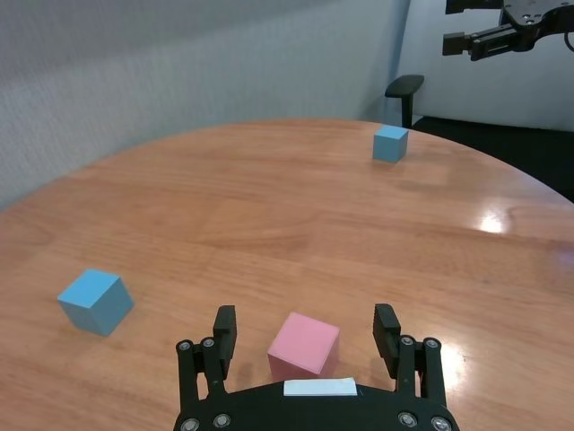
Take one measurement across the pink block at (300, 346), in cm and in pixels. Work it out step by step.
Real size ≈ 3.7 cm
Edge pixels: (269, 346), (337, 346)
Apparent size = 337 − 269 = 68 px
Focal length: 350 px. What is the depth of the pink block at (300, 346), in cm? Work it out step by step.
Distance from the camera = focal length × real size ÷ apparent size = 350 × 3.7 ÷ 68 = 19.0 cm
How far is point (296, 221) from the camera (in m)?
0.33
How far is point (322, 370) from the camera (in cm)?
17.5
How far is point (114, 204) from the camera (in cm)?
38.3
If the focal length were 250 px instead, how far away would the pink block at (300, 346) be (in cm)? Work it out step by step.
Distance from the camera = focal length × real size ÷ apparent size = 250 × 3.7 ÷ 68 = 13.6 cm
